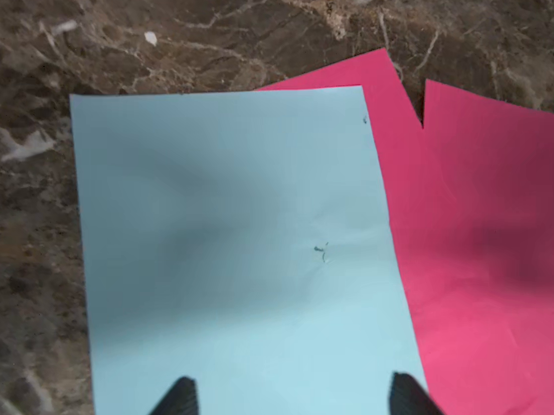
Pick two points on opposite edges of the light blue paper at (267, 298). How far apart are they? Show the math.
Actual size ≈ 14.9 cm
Edges: (88, 312), (402, 288)
Size in the image = sqrt((402 - 88)^2 + (312 - 288)^2) = 315 px
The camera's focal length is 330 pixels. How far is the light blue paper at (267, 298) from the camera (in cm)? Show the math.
Distance = focal length * actual size / size in the image = 330 * 14.9 / 315 = 15.6 cm
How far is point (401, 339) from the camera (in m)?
0.173
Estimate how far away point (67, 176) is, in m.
0.145
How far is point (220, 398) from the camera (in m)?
0.145
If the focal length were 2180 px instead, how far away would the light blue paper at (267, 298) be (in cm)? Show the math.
Distance = focal length * actual size / size in the image = 2180 * 14.9 / 315 = 103.1 cm
